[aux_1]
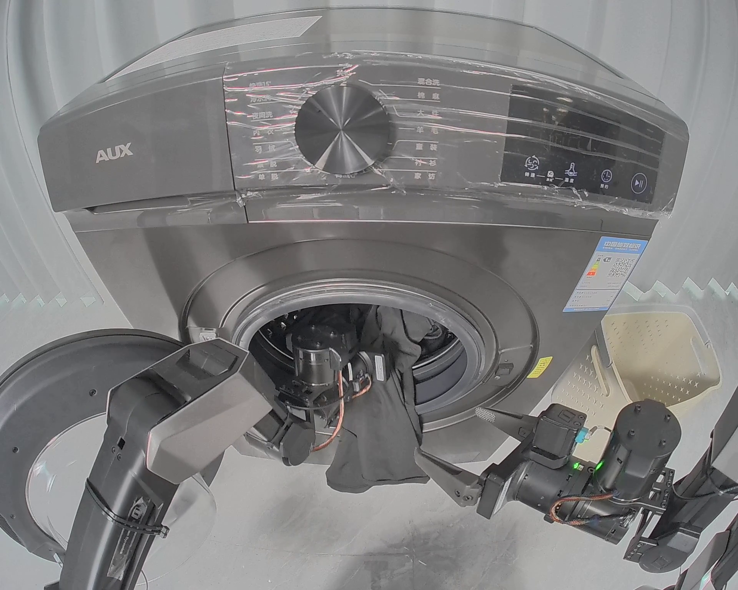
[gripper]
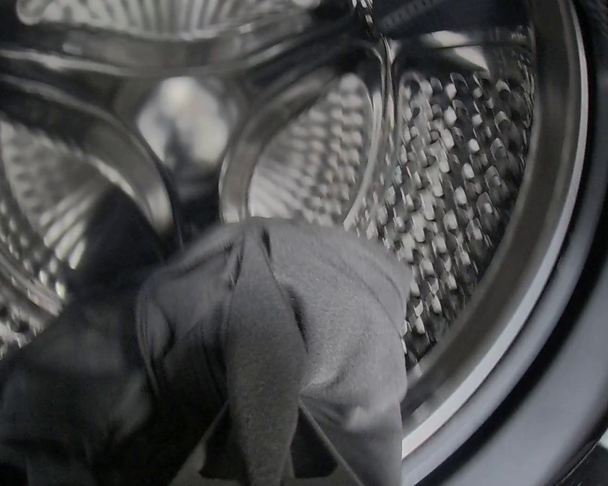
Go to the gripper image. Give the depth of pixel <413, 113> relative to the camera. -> 0.254 m
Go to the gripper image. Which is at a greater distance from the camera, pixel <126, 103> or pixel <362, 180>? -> pixel <362, 180>
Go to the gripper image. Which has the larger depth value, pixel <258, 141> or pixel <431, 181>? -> pixel <431, 181>
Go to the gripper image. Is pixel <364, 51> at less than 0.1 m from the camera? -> no
